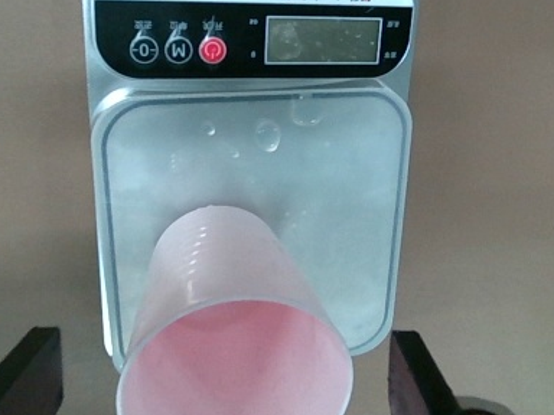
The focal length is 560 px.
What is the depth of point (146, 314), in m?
0.19
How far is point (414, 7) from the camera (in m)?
0.26
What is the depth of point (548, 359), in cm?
38.4
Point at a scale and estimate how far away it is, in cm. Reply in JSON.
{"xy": [251, 154], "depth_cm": 25.1}
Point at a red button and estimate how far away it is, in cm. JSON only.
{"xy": [212, 48], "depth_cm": 24.5}
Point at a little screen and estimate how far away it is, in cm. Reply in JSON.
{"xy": [323, 39], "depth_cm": 25.6}
